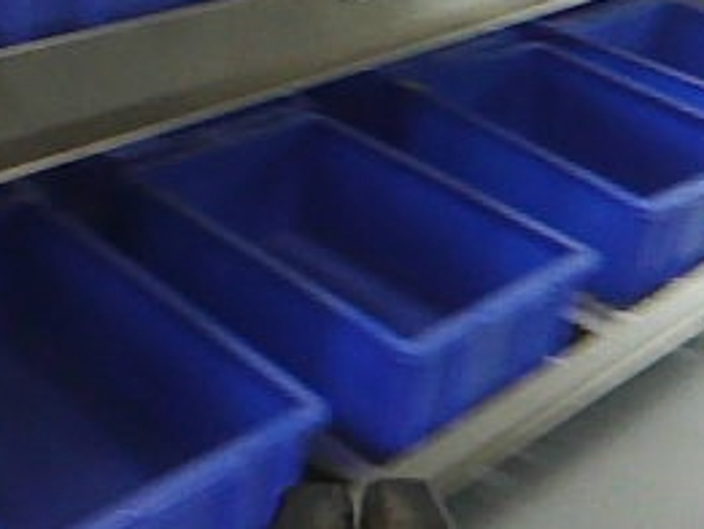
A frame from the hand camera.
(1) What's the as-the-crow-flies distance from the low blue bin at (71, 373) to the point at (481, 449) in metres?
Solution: About 0.49 meters.
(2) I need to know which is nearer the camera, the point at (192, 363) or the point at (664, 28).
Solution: That would be the point at (192, 363).
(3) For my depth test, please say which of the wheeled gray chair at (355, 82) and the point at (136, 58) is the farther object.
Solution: No wheeled gray chair in view, so I can't say.
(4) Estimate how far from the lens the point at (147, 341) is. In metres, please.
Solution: 1.46 meters from the camera.
